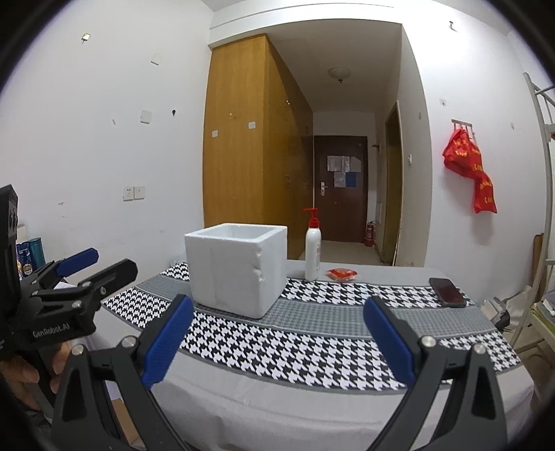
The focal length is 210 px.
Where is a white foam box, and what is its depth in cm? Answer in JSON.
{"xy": [238, 271], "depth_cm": 39.0}
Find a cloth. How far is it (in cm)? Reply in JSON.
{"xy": [218, 407], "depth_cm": 19.3}
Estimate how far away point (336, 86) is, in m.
2.471
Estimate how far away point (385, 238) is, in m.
2.735
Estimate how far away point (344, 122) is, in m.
3.532
